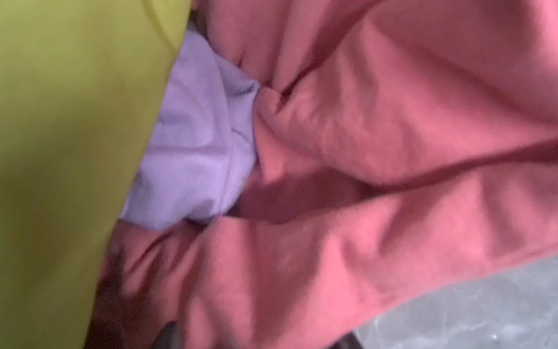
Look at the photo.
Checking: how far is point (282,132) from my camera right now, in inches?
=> 4.3 inches.
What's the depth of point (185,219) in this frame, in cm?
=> 12.0 centimeters.
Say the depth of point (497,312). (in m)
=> 0.180 meters.
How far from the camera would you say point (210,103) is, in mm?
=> 115 millimeters.
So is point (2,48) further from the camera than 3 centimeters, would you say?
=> Yes.
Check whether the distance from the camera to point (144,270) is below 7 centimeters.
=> No.
